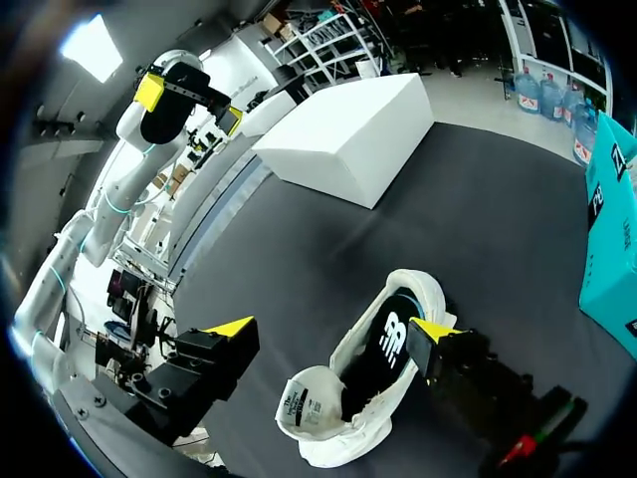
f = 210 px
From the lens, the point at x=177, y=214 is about 147.5 centimeters away.
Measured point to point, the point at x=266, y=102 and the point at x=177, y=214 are 121.5 centimeters apart.
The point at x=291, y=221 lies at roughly 48.5 centimeters from the camera.
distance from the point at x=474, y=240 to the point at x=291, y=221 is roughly 38.5 centimeters
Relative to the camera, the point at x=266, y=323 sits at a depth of 37.3 centimeters.
